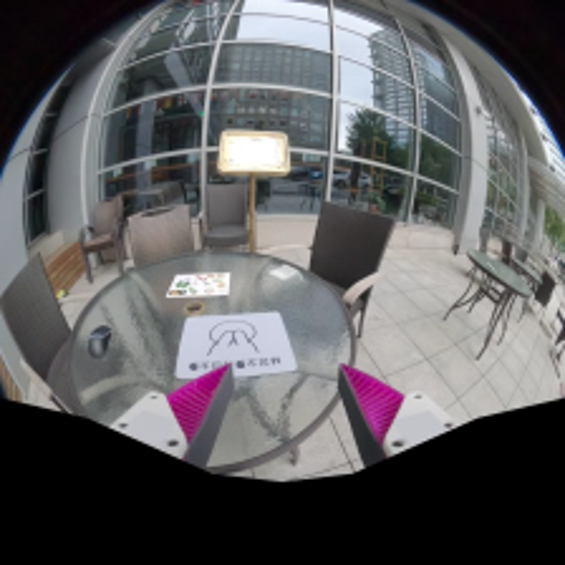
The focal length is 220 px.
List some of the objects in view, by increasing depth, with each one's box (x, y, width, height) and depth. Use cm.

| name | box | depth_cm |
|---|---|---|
| round glass patio table | [71, 252, 285, 220] | 35.2 |
| white printed mat | [177, 313, 121, 65] | 50.9 |
| colorful sticker sheet | [166, 272, 64, 26] | 74.1 |
| gold sign stand | [217, 131, 73, 121] | 115.5 |
| brown wicker chair | [310, 202, 86, 136] | 132.1 |
| brown wicker chair | [129, 204, 65, 63] | 139.5 |
| brown wicker chair | [78, 194, 46, 88] | 223.9 |
| brown wicker chair | [199, 184, 51, 63] | 260.2 |

